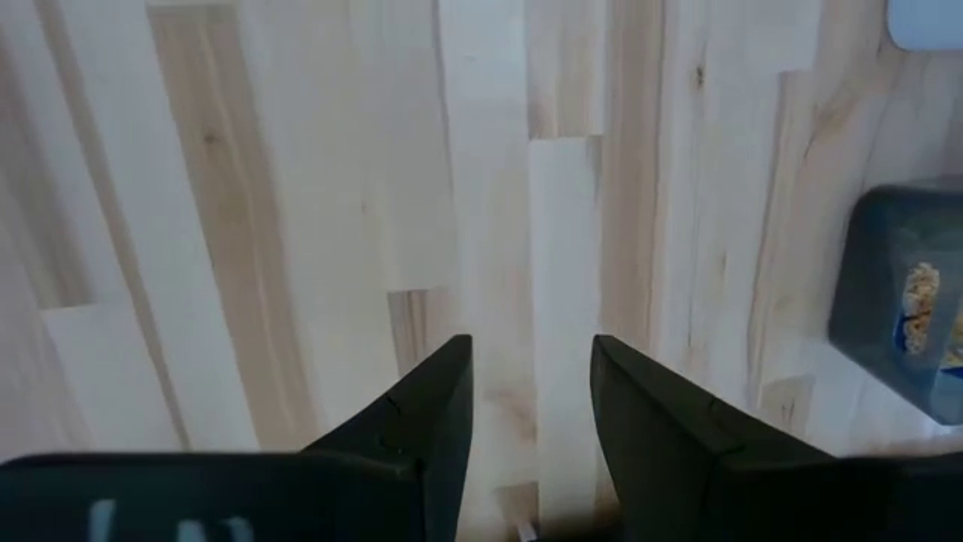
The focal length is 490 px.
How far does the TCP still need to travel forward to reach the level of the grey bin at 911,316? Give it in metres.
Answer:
0.172
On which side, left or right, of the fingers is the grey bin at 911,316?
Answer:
right
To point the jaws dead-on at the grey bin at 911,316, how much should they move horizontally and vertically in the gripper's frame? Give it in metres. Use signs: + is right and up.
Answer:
(0.250, -0.074)
